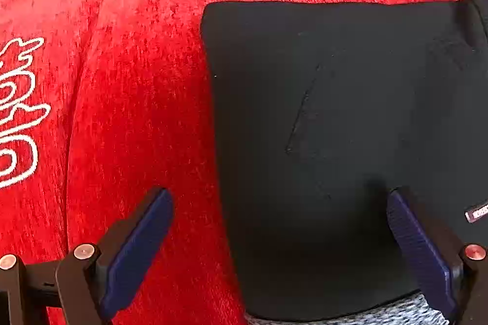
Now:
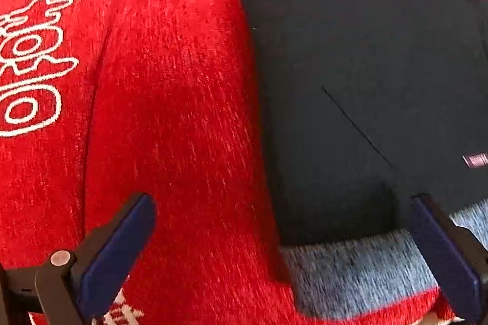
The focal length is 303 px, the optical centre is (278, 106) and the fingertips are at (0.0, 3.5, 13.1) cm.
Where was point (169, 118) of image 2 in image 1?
[133, 171]
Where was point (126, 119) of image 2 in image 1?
[95, 170]
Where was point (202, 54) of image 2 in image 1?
[161, 98]
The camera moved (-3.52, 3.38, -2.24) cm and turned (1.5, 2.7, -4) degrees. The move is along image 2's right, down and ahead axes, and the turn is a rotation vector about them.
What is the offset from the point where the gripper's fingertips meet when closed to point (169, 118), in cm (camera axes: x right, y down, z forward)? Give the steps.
In image 1: (133, 171)
Lens distortion: too large to triangulate
Depth: about 20.9 cm
Right of the camera: about -7.9 cm
Down from the camera: about 0.8 cm
Offset = (right, down, depth) - fingertips = (-7.9, 0.8, 20.9) - (0.0, 3.5, 13.1) = (-7.9, -2.7, 7.8) cm
Between the fingers? no
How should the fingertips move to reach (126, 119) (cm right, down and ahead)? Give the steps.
In image 1: (95, 170)
Lens distortion: too large to triangulate
Depth: about 20.9 cm
Right of the camera: about -11.6 cm
Down from the camera: about 0.9 cm
Offset = (right, down, depth) - fingertips = (-11.6, 0.9, 20.9) - (0.0, 3.5, 13.1) = (-11.6, -2.6, 7.8) cm
Between the fingers? no
